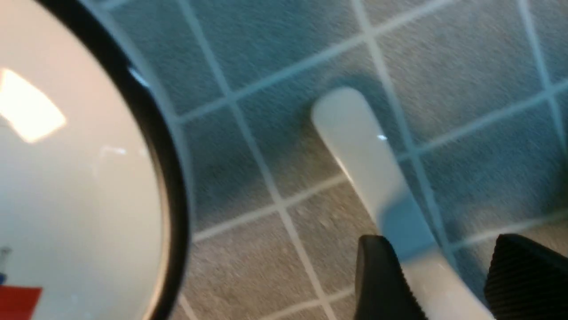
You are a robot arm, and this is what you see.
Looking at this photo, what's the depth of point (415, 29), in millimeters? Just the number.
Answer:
113
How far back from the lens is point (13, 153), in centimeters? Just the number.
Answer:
12.0
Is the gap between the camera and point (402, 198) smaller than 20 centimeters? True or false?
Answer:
true
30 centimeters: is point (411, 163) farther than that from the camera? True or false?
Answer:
false
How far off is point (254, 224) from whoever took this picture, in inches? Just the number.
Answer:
5.0
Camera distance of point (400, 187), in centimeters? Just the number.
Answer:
12.1
